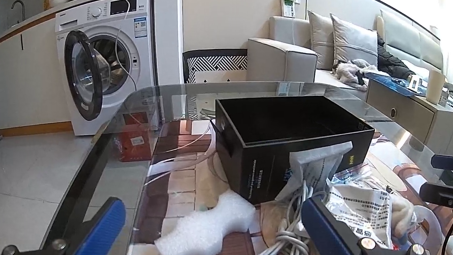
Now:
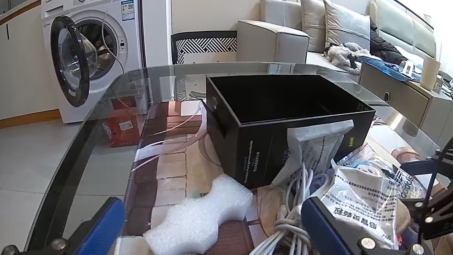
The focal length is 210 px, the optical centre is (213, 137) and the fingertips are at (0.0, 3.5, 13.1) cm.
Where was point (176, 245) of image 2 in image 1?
[183, 252]
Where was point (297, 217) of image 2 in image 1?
[296, 231]
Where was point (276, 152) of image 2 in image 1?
[278, 171]
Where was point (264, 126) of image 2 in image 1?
[267, 146]
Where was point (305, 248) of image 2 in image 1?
out of view
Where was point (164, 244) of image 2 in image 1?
[173, 251]
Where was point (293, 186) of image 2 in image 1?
[295, 201]
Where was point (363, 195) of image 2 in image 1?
[357, 208]
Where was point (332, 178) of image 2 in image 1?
[328, 195]
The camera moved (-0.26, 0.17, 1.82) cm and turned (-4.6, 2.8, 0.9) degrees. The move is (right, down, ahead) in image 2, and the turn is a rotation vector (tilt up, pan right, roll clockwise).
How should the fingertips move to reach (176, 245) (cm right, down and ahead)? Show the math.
Same point in image 1: (183, 252)
Lens distortion: too large to triangulate
Depth ≈ 13.2 cm
Right of the camera ≈ -2.6 cm
Down from the camera ≈ 7.6 cm
From the fingertips = (right, down, depth) - fingertips = (-2.6, 7.6, 13.2) - (0.0, 3.5, 13.1) = (-2.6, 4.1, 0.1) cm
If I closed now, would that point be between the fingertips? no
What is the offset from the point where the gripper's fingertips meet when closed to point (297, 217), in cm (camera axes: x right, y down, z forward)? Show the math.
Same point in image 1: (296, 231)
Lens distortion: too large to triangulate
Depth ≈ 14.2 cm
Right of the camera ≈ 6.4 cm
Down from the camera ≈ 6.1 cm
From the fingertips = (right, down, depth) - fingertips = (6.4, 6.1, 14.2) - (0.0, 3.5, 13.1) = (6.4, 2.6, 1.1) cm
If I closed now, would that point be between the fingertips? no
